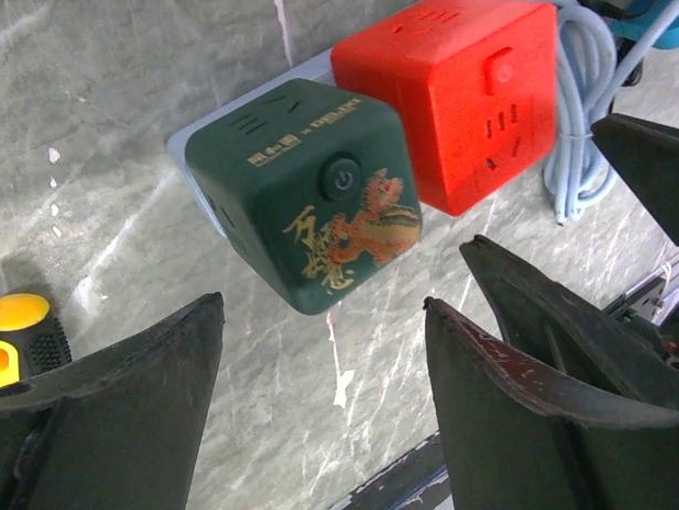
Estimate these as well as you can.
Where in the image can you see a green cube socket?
(301, 192)
